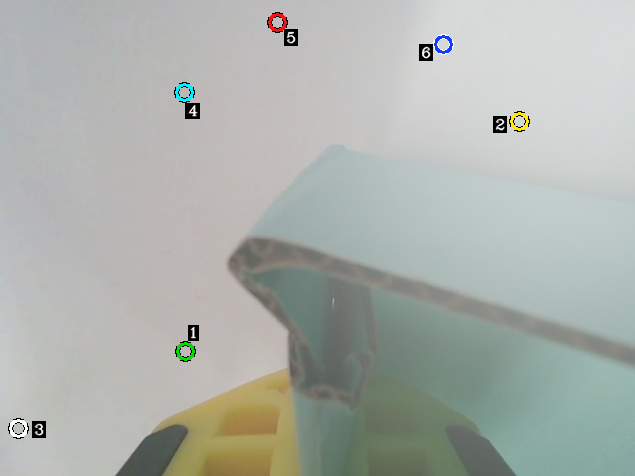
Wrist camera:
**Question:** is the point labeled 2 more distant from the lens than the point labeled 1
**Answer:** No

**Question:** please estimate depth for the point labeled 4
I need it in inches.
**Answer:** 3.5 inches

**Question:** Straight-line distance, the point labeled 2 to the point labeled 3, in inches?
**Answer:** 12.9 inches

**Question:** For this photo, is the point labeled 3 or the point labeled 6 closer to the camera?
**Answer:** The point labeled 6

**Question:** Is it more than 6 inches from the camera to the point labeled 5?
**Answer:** No

